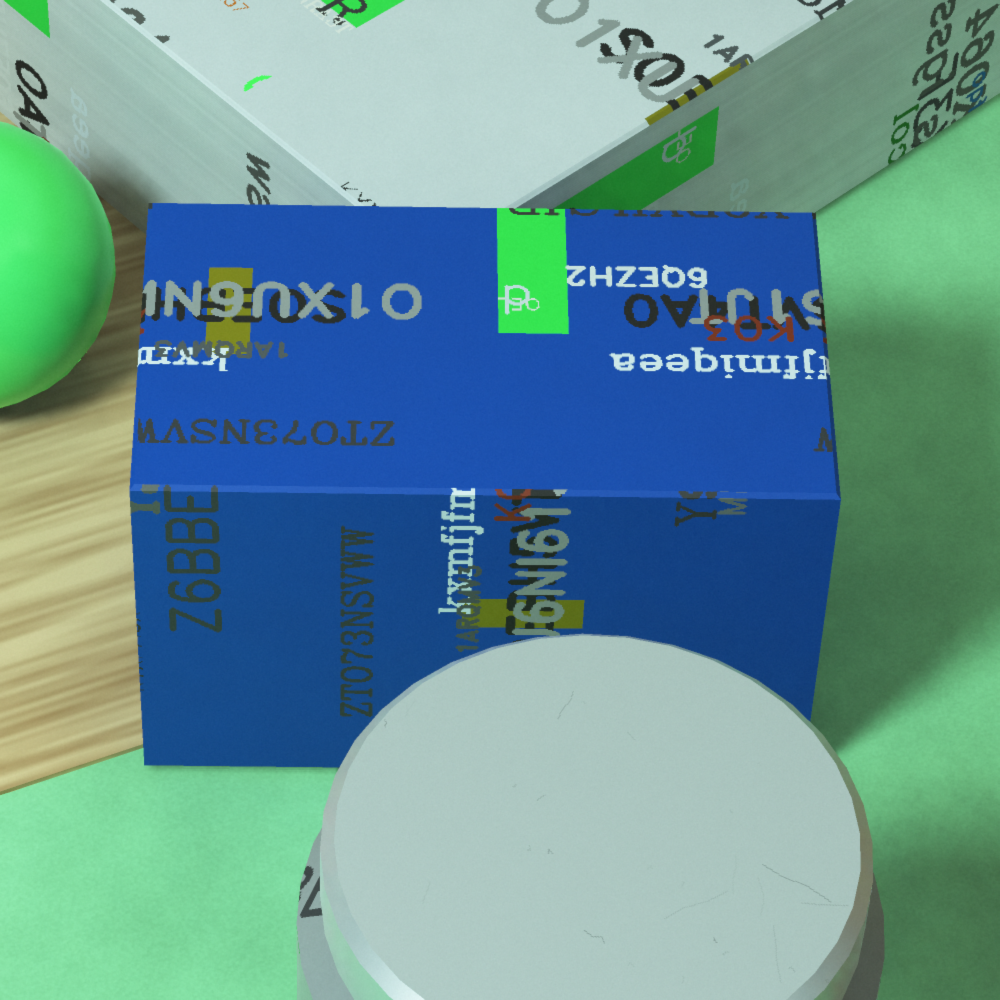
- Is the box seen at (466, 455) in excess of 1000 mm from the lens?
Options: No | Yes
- No
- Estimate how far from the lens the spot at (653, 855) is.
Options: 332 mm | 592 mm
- 592 mm
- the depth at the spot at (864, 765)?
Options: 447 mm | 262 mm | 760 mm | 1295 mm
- 760 mm
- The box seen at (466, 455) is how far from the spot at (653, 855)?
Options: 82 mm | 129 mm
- 129 mm
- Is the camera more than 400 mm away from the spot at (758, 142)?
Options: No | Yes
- Yes
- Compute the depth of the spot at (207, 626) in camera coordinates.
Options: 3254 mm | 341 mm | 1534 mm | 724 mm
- 724 mm
